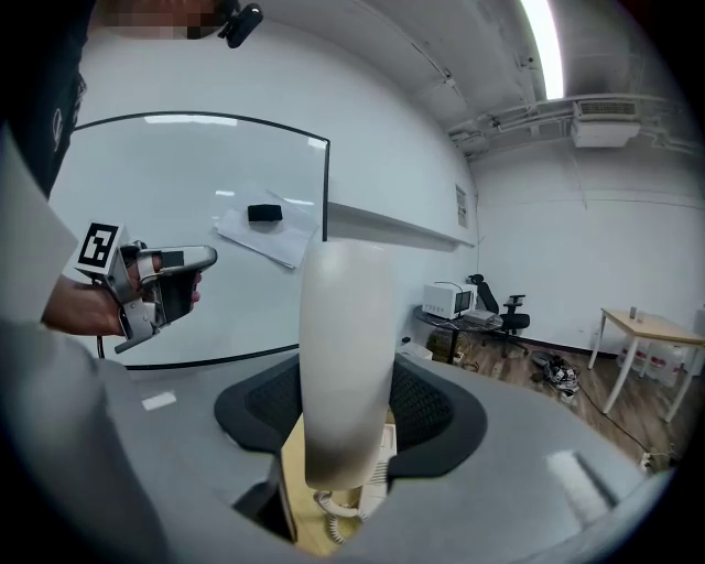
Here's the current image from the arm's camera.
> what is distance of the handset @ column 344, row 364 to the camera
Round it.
7 cm
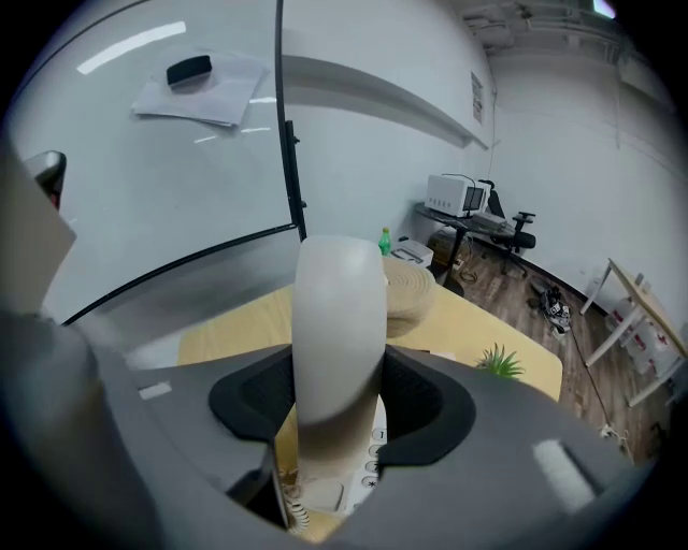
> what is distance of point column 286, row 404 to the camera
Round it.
7 cm
